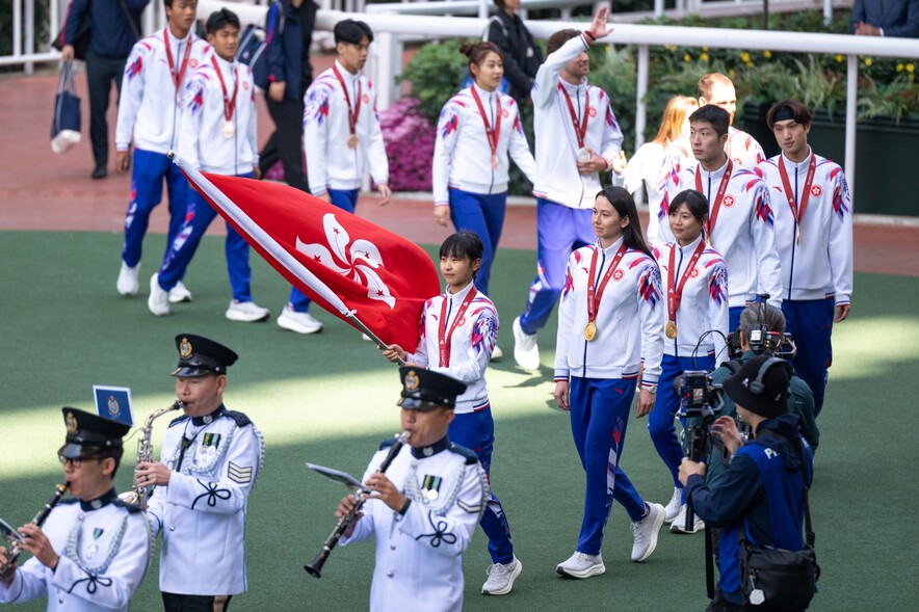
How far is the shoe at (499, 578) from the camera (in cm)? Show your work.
Edges: (486, 572), (521, 572)
Actual size parallel to the image plane: about 15.6 cm
Apparent size = 521 - 486 = 35 px
Focal length: about 5070 px
Distance = focal length * actual size / apparent size = 5070 * 15.6 / 35 = 2259.8 cm
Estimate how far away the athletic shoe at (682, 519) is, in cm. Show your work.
Edges: (670, 524), (704, 524)
Actual size parallel to the image plane: about 15.9 cm
Apparent size = 704 - 670 = 34 px
Distance = focal length * actual size / apparent size = 5070 * 15.9 / 34 = 2371.0 cm
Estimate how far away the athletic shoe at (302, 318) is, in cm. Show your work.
Edges: (279, 315), (321, 329)
Actual size parallel to the image plane: about 25.3 cm
Apparent size = sqrt((321 - 279)^2 + (329 - 315)^2) = 44 px
Distance = focal length * actual size / apparent size = 5070 * 25.3 / 44 = 2915.2 cm
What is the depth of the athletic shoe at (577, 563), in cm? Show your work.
Edges: (558, 564), (605, 571)
Actual size parallel to the image plane: about 21.3 cm
Apparent size = sqrt((605 - 558)^2 + (571 - 564)^2) = 48 px
Distance = focal length * actual size / apparent size = 5070 * 21.3 / 48 = 2249.8 cm
